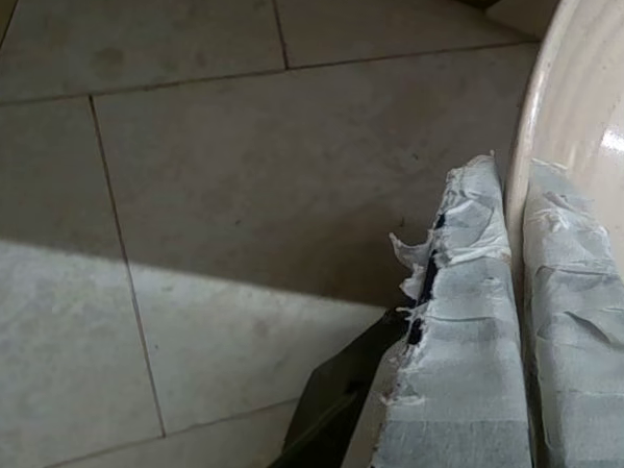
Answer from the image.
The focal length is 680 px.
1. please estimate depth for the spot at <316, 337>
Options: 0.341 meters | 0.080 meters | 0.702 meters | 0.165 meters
0.702 meters
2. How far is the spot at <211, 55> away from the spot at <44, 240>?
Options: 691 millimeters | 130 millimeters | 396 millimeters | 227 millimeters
227 millimeters
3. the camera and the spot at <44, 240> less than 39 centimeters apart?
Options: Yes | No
No
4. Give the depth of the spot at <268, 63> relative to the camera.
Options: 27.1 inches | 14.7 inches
27.1 inches
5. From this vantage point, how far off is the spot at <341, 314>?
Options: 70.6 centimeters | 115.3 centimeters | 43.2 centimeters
70.6 centimeters
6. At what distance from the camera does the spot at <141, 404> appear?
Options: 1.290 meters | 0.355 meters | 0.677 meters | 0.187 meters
0.677 meters
